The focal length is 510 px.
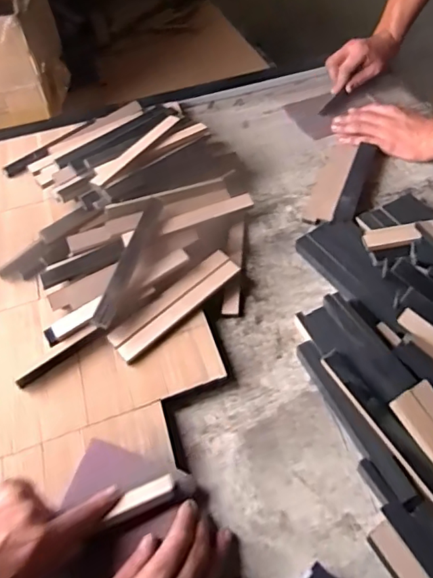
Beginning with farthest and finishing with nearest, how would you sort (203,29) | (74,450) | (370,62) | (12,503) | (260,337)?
(203,29) → (370,62) → (260,337) → (74,450) → (12,503)

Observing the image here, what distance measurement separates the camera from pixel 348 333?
589mm

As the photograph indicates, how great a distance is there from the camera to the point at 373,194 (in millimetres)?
739

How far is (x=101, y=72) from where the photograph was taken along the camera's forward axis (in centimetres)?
146.5

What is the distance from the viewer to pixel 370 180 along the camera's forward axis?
2.468 feet

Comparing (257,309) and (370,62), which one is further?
(370,62)

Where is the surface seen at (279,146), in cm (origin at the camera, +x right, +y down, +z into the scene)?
(10.9, -24.6, 82.9)

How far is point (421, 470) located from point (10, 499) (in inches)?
14.11

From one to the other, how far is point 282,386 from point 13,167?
1.753 feet

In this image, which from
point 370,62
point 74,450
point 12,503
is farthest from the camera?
point 370,62

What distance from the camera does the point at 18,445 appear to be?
0.573 metres

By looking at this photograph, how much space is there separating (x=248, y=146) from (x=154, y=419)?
47.8 centimetres

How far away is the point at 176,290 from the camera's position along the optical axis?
64.3 cm

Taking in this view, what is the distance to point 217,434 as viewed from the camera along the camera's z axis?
576 mm

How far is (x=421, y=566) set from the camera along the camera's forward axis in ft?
1.568

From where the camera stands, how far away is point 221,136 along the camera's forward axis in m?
0.860

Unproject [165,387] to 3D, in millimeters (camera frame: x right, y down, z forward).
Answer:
(-53, 97, 585)

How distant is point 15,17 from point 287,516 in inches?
40.56

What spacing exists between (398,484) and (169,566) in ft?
0.712

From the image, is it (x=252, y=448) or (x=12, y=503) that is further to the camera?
(x=252, y=448)

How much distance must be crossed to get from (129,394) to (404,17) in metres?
0.821

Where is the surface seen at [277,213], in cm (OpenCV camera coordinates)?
(9.1, -11.6, 73.8)

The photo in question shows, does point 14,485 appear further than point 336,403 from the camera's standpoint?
No
